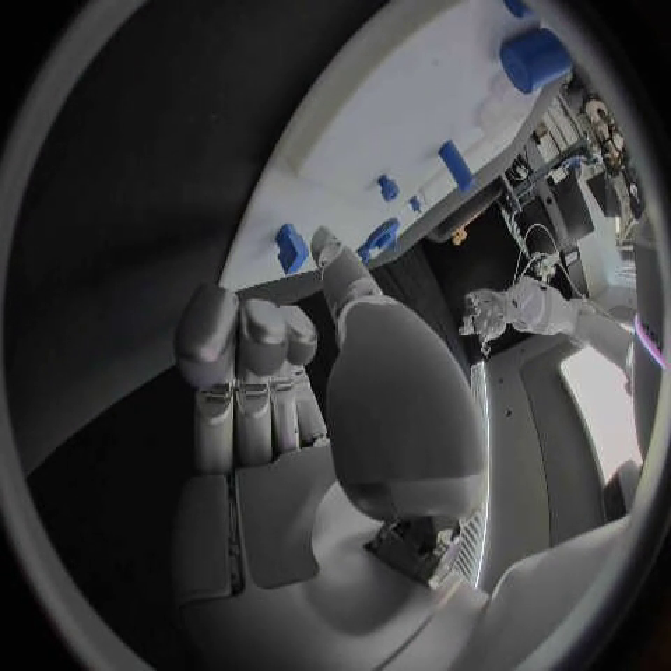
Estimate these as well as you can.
Determine whether the spot at pixel (276,231) is positioned at a distance of less than 50 millimeters from the camera.
=> No.
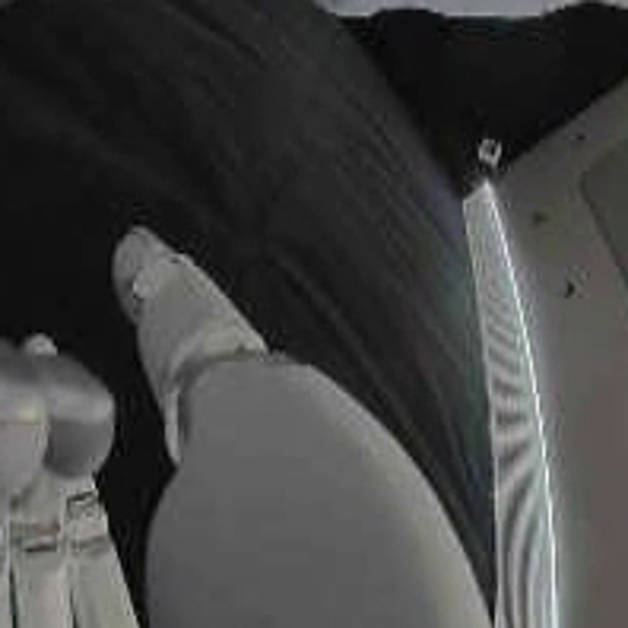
Determine whether the spot at pixel (277,185) is positioned at a distance of less than 2900 millimeters from the camera.
=> Yes.
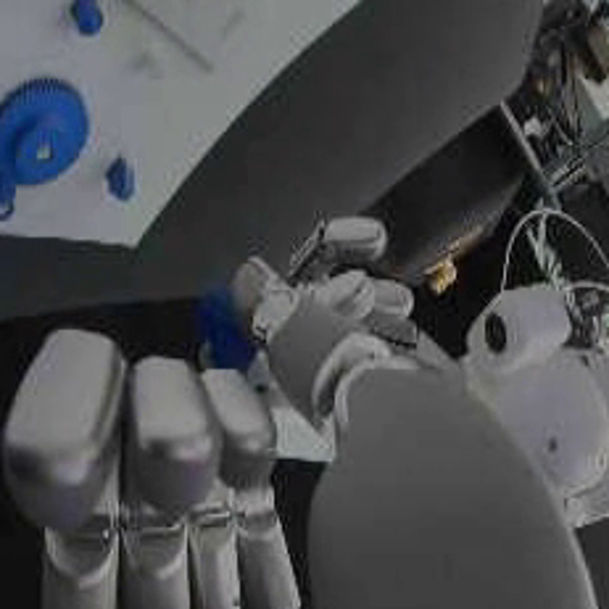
Determine whether the spot at pixel (309,167) is positioned at a distance of less than 900 millimeters from the camera.
=> Yes.
